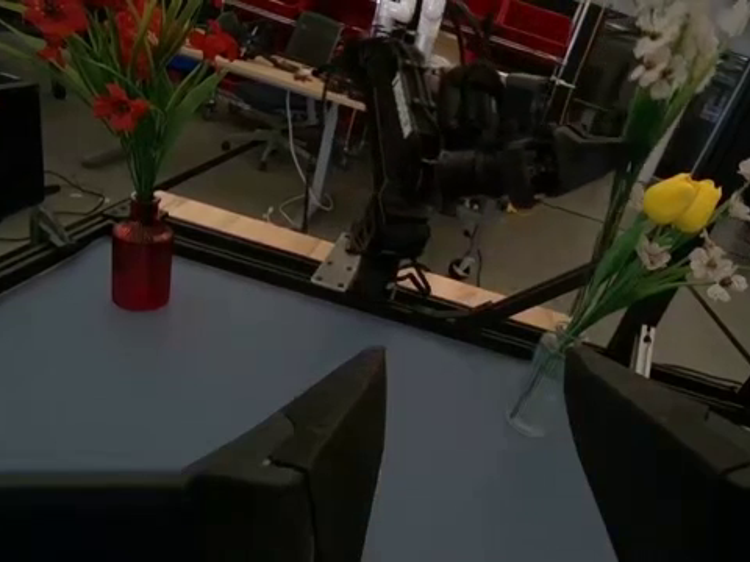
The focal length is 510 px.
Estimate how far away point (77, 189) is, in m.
2.508
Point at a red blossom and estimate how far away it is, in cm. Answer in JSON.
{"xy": [121, 110], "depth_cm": 37.0}
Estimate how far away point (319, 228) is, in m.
2.860
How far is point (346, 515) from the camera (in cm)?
7.5
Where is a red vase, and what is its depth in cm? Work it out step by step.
Location: (141, 234)
Edges: (142, 202), (142, 309)
Apparent size = 309 - 202 = 107 px
Real size ≈ 12.2 cm
Depth = focal length · real size / apparent size = 510 · 12.2 / 107 = 58.1 cm
